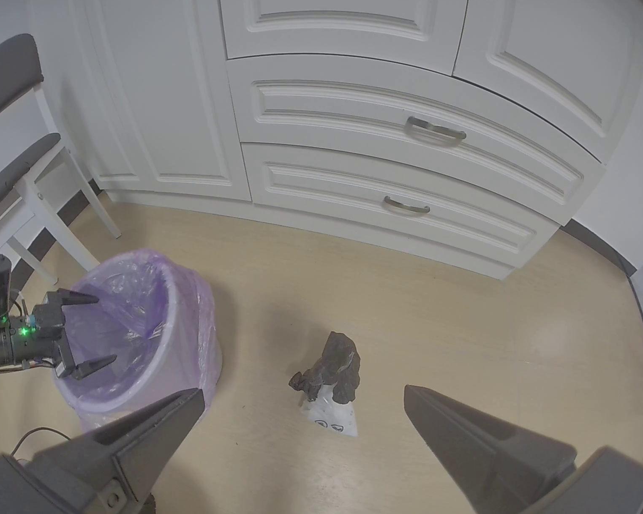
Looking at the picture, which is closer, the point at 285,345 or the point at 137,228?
the point at 285,345

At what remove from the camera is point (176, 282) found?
0.239 m

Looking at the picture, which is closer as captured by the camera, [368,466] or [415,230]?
[368,466]

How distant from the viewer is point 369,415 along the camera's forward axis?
35.3 cm

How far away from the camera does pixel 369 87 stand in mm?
328

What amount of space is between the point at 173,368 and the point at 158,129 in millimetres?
602

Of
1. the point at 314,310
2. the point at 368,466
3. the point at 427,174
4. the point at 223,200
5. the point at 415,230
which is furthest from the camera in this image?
the point at 223,200

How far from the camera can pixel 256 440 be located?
1.005 feet

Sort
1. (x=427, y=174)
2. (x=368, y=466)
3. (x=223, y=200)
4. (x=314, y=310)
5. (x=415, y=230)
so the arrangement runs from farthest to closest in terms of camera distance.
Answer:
(x=223, y=200) > (x=415, y=230) > (x=314, y=310) > (x=427, y=174) > (x=368, y=466)

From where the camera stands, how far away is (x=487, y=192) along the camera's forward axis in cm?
40.8

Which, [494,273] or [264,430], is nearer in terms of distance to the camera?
[264,430]

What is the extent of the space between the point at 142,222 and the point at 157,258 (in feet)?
2.002

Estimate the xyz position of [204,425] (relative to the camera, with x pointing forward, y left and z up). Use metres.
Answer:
(0.309, 0.222, -0.320)

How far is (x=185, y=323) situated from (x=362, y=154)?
1.409 ft

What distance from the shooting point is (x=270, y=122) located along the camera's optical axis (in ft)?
1.358

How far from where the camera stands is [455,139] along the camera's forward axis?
0.352 meters

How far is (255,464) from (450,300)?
0.587 m

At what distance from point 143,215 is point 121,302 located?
0.617m

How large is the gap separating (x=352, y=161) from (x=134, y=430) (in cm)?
49.8

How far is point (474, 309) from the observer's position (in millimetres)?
522

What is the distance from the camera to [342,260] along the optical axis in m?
0.594

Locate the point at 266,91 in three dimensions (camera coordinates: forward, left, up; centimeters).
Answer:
(36.3, 9.7, 32.3)

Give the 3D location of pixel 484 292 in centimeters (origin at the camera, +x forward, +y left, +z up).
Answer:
(56.1, -48.2, -9.2)
